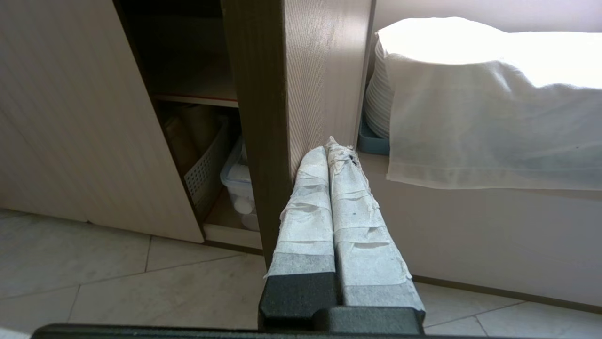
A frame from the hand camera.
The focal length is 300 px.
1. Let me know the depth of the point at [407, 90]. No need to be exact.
59 cm from the camera.
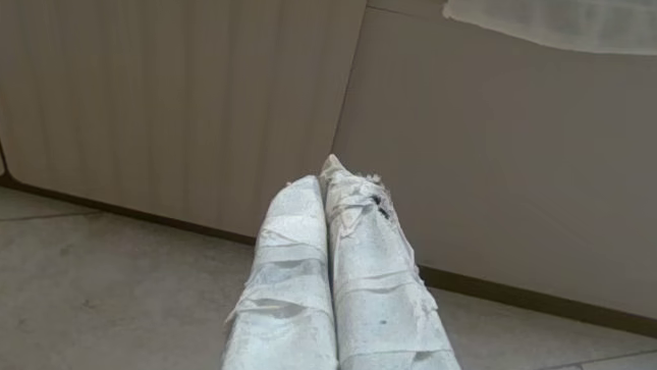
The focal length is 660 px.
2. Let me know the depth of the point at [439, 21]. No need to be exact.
66 cm from the camera.
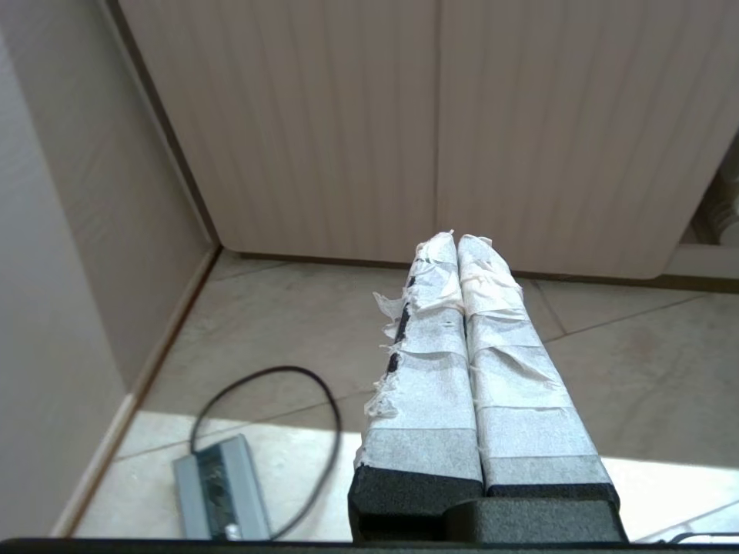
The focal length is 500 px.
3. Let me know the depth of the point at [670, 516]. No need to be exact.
68 cm from the camera.
